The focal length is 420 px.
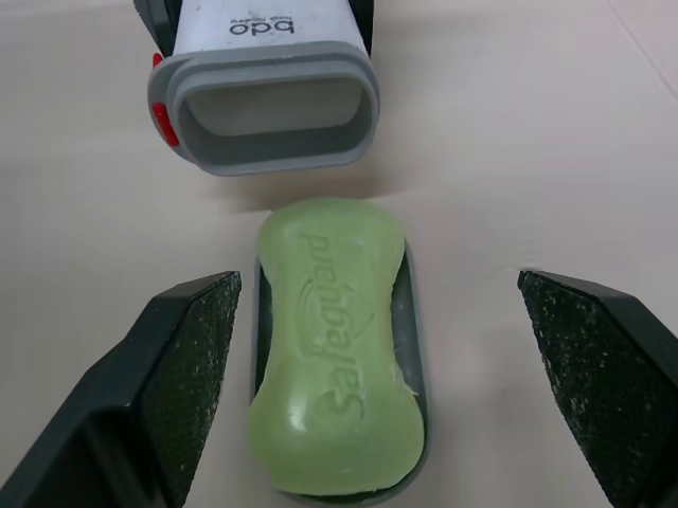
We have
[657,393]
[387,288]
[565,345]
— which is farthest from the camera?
[387,288]

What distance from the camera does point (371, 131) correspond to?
0.13m

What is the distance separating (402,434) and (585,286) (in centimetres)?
5.6

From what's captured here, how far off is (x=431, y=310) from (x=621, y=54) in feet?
0.58

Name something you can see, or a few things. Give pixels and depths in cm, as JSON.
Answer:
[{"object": "green soap", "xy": [331, 344], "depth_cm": 11.1}]

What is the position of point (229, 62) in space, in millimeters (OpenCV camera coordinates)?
(-30, -51, 109)

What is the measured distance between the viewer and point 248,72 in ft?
0.36

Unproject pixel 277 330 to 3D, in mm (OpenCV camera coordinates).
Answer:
(-18, 21, 117)

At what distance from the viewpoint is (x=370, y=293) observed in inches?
4.73

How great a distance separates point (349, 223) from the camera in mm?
130

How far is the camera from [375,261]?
0.410ft

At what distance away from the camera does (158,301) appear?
73 millimetres

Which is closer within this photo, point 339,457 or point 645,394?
point 645,394

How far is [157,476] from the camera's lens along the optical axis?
2.44 inches

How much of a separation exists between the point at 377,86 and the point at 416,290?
69mm

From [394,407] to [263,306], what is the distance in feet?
0.21

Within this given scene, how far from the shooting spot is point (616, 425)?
0.07m

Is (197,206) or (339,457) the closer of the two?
(339,457)
